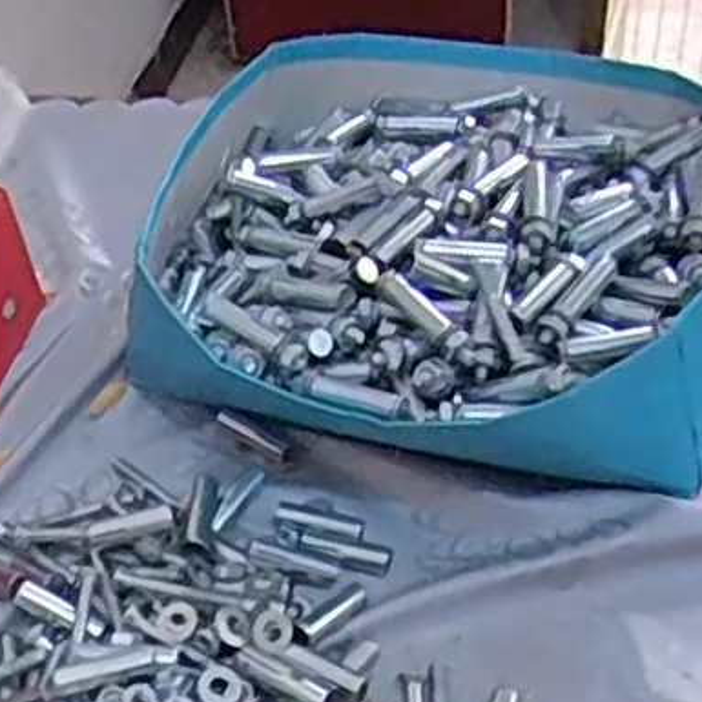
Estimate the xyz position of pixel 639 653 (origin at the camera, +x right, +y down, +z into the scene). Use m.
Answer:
(0.115, 0.121, 0.468)

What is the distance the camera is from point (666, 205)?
0.545m

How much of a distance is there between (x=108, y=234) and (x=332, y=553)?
0.889 ft

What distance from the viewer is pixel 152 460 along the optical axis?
54.6 cm

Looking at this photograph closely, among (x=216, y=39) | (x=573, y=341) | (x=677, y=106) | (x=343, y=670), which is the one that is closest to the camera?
(x=343, y=670)

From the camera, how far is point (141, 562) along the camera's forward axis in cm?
48.8

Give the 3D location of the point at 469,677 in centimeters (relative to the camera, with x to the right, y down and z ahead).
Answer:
(4.7, 13.0, 46.2)

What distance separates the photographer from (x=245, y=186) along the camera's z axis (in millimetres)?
568

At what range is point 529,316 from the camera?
0.493 m

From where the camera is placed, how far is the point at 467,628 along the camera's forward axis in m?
0.476

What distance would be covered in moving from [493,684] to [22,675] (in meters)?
0.188

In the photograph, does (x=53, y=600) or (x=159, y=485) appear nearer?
(x=53, y=600)

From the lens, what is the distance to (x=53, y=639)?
466mm

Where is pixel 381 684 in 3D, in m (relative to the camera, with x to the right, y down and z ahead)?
(0.012, 0.132, 0.455)

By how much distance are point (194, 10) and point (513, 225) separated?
186.7 cm

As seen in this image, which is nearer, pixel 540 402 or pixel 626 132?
pixel 540 402

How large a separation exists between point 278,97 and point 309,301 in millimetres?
199

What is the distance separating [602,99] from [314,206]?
0.602 feet

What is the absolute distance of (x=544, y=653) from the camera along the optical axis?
0.471 meters

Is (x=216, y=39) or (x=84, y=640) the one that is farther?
(x=216, y=39)

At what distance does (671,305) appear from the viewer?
49.1 centimetres

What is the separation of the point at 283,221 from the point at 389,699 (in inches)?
9.30

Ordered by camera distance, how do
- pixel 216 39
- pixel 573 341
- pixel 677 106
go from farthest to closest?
pixel 216 39 > pixel 677 106 > pixel 573 341
